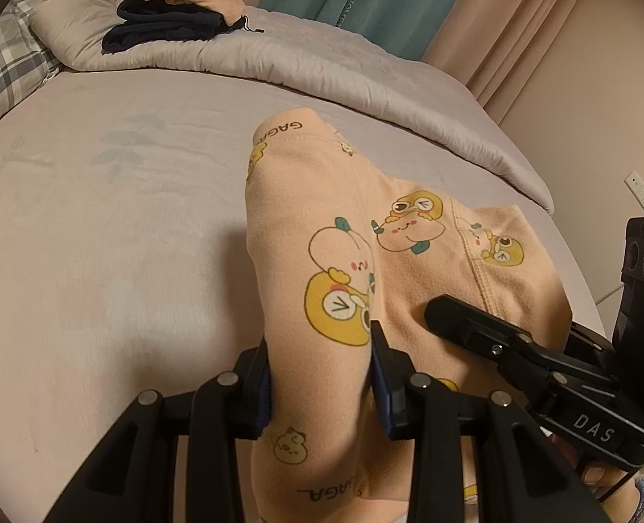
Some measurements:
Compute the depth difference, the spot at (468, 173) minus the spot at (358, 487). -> 17.9 inches
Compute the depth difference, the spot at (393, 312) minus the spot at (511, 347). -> 1.5 inches
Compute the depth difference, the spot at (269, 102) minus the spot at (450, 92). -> -15.8 inches
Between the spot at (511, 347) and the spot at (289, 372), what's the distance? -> 3.3 inches
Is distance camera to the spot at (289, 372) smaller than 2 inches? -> No
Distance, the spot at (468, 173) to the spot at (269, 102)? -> 17.7 inches
